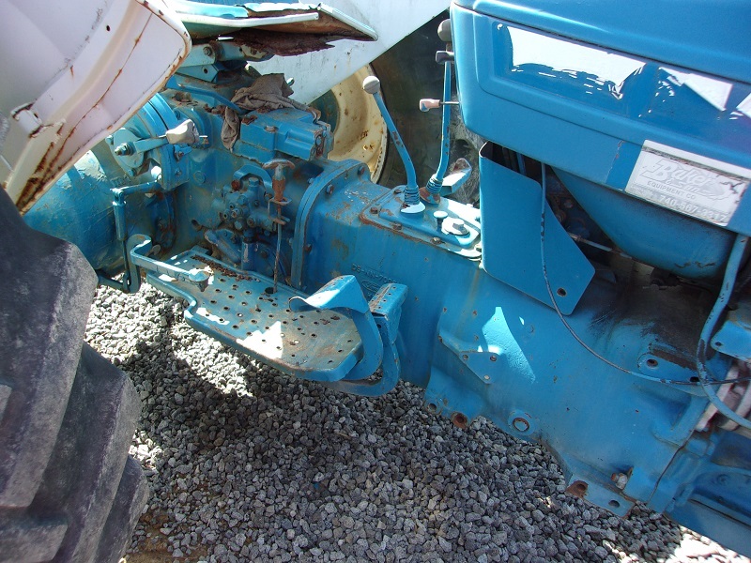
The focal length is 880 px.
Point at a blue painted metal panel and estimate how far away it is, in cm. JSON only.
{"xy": [525, 239], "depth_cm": 169.8}
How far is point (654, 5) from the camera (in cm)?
139.5
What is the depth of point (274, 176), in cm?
194.7
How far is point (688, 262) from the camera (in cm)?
153.0
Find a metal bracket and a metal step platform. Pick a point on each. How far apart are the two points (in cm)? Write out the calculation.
Metal bracket: pixel (388, 334), depth ≈ 181.3 cm
Metal step platform: pixel (263, 319), depth ≈ 193.9 cm
Offset in the image plane ≈ 27.6 cm
Depth offset = 193.9 - 181.3 = 12.6 cm
Total distance = sqrt(offset in the image plane^2 + depth offset^2) = sqrt(27.6^2 + 12.6^2) = 30.3 cm
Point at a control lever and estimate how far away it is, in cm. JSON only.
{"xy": [446, 117], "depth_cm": 188.0}
